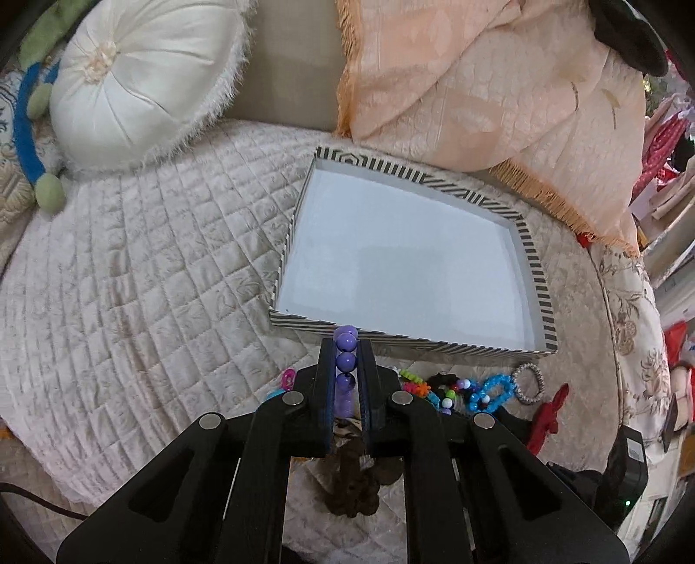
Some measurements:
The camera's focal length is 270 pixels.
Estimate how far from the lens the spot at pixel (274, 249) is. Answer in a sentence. The z-distance from the camera to the spot at pixel (274, 249) is 27.4cm.
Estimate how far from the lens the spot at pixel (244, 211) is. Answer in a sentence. The z-distance from the camera to the spot at pixel (244, 211) is 28.9cm.
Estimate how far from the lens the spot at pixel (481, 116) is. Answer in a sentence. The z-distance from the camera to the spot at pixel (481, 116) is 32.3cm.
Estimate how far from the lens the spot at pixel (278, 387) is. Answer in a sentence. The z-distance from the camera to the spot at pixel (278, 387) is 20.6cm.
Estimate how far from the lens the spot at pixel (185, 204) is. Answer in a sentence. The z-distance from the camera to the spot at pixel (185, 204) is 27.4cm.
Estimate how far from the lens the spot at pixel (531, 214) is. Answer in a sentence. The z-distance from the camera to the spot at pixel (531, 214) is 43.4cm.
